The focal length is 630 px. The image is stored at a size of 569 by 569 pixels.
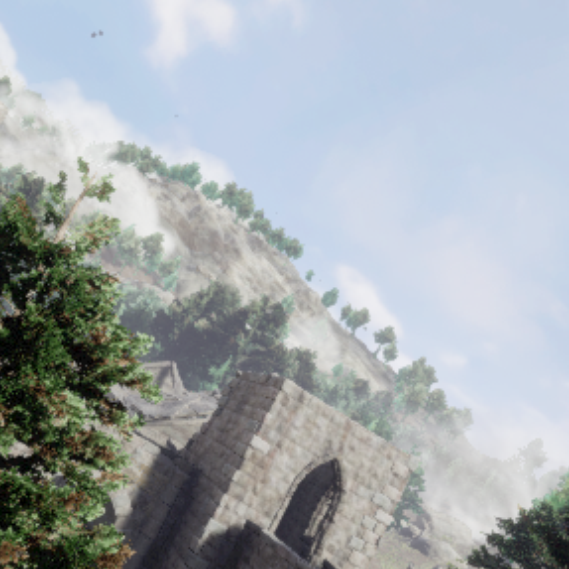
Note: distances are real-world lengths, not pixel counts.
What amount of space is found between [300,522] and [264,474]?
652 cm

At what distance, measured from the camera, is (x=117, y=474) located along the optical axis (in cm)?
842

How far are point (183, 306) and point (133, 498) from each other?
121 ft

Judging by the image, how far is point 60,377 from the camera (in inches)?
351

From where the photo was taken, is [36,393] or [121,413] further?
[121,413]

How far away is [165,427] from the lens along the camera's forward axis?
3066 cm

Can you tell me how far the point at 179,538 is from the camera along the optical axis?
2099 centimetres

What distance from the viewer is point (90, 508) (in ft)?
22.9

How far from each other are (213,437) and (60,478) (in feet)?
45.6

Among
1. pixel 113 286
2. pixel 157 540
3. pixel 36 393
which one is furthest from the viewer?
pixel 157 540

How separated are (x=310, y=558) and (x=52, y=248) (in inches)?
660

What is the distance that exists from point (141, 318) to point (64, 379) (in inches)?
2217

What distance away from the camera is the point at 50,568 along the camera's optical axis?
7.50 m

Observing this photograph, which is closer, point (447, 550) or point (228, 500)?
point (228, 500)

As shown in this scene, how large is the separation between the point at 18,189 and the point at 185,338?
2179 cm

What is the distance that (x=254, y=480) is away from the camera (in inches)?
811

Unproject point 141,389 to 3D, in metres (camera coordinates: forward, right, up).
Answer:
(8.87, -2.09, -1.53)

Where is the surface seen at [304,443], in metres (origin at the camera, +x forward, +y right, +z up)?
(21.44, 0.50, -5.37)

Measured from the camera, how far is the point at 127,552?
8.18 meters

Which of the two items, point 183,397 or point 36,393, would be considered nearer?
point 36,393

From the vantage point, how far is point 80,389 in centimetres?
890

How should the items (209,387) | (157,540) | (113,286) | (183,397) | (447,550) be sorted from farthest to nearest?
(447,550) > (209,387) > (183,397) > (157,540) > (113,286)

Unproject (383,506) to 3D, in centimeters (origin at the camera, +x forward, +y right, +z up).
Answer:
(2252, 324, -774)
